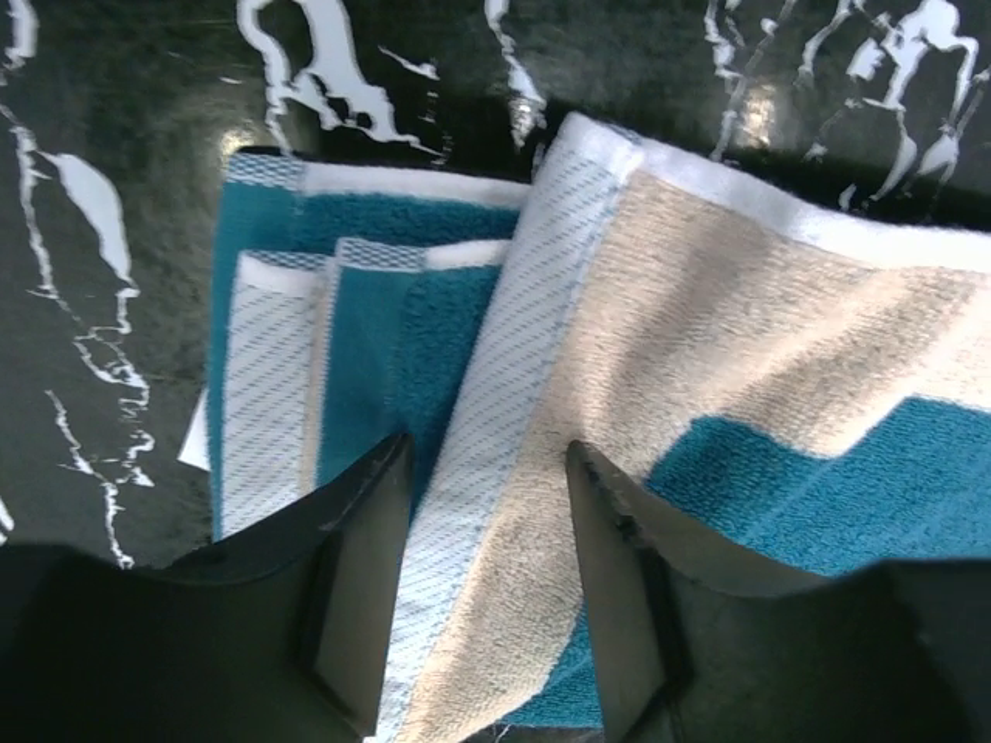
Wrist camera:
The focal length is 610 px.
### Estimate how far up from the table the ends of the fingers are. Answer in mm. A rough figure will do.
I'd estimate 18 millimetres.

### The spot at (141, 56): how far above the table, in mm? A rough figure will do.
It's 0 millimetres up.

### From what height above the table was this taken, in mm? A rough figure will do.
It's 136 millimetres up.

